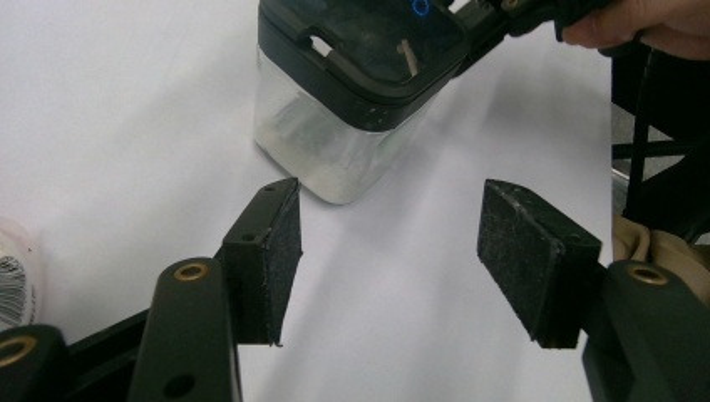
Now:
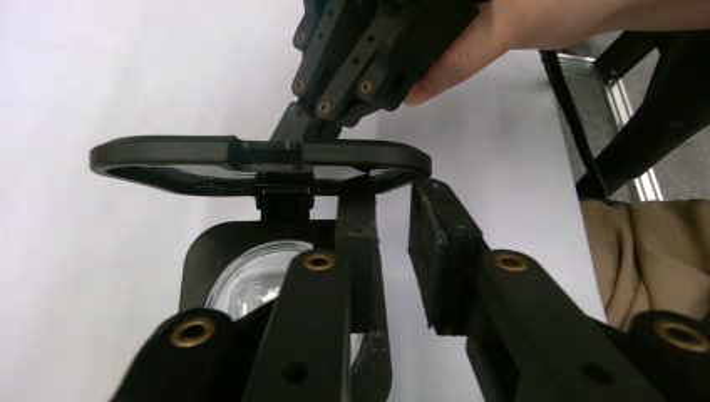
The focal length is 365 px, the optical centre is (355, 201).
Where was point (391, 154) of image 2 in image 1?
moved
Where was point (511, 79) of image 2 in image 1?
[578, 66]
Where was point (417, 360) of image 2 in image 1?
[434, 206]
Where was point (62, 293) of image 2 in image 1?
[165, 31]
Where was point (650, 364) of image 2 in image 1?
on the gripper
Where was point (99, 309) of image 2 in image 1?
[188, 52]
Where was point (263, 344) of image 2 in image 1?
on the gripper
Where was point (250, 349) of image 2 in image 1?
on the gripper
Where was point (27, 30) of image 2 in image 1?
out of view
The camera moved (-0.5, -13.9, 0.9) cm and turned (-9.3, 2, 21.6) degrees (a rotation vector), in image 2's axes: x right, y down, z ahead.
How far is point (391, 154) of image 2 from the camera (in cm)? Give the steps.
In image 1: it moved, so can't triangulate
Estimated depth ≈ 9.1 cm
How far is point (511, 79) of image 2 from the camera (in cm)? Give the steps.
In image 1: (578, 66)
Lens distortion: small
Corrected for the turn = (578, 66) rotated by (9.3, -2, -21.6) degrees = (500, -81)
Shift in y = -81 - 79 = -160 px
Pixels from centre = -81 - 201 = -282 px
Depth = (focal length × move down - pixels from centre × move ahead) / shift = (365 × (-13.9) - (-282) × 0.9) / (-160) = (-5073.5 - (-253.8)) / (-160) = -4819.7 / (-160) = 30.1 cm
